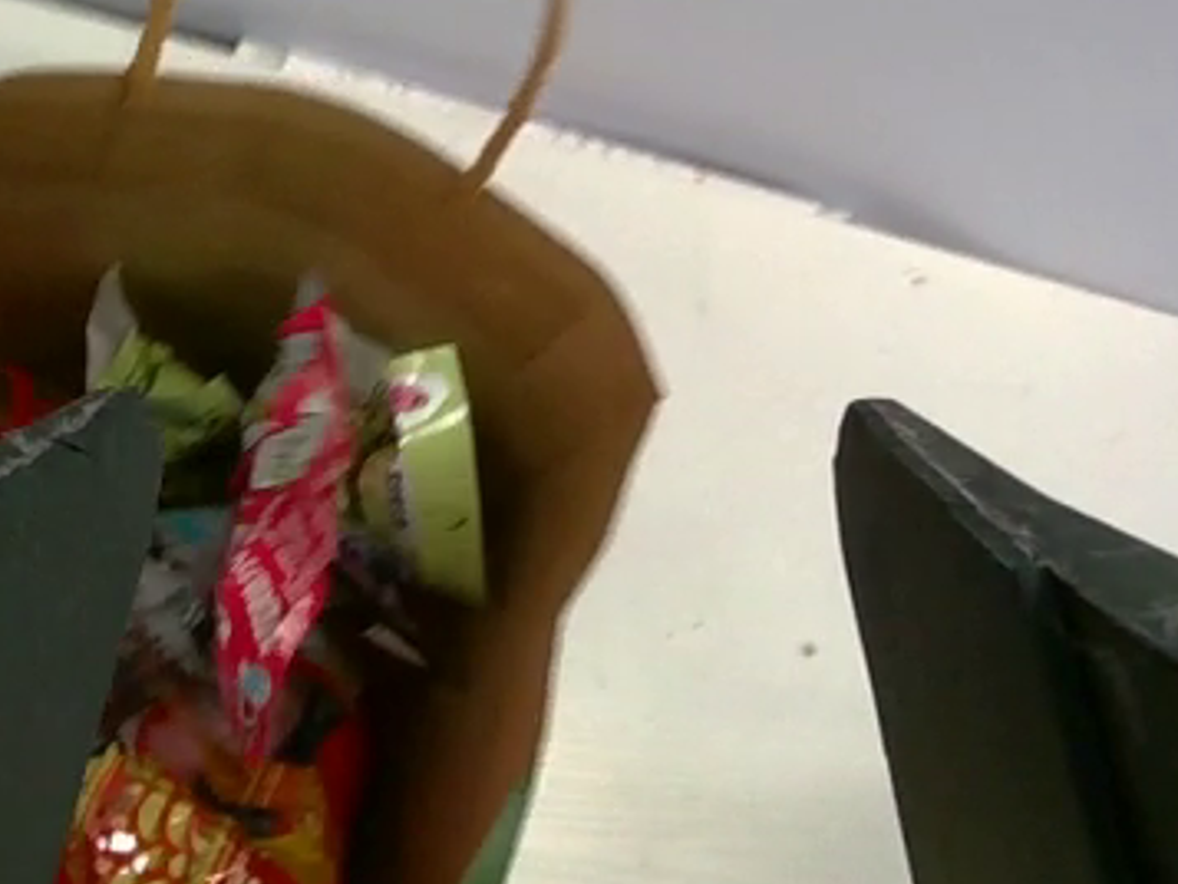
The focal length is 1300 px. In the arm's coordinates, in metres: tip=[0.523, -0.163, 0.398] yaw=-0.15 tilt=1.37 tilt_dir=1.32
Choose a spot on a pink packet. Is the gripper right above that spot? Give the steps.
Pink packet: at (301, 433)
Where the gripper would land: (221, 644)
Error right in the image ≈ 0.012 m
Error up in the image ≈ 0.046 m
Image right, in the arm's axes = (cos(yaw), sin(yaw)) = (cos(-0.15), sin(-0.15)) = (0.989, -0.149)
Image up, in the arm's axes = (-sin(yaw), cos(yaw)) = (0.149, 0.989)
Move = error right × image right + error up × image up = 0.012 × (0.989, -0.149) + 0.046 × (0.149, 0.989) = (0.019, 0.044) m
Target = tip + move = (0.523, -0.163) + (0.019, 0.044) = (0.542, -0.119) m
Length of the move = √(0.019² + 0.044²) = 0.048 m
Lined up (within 0.02 m)? 0.048 ≥ 0.02, so no
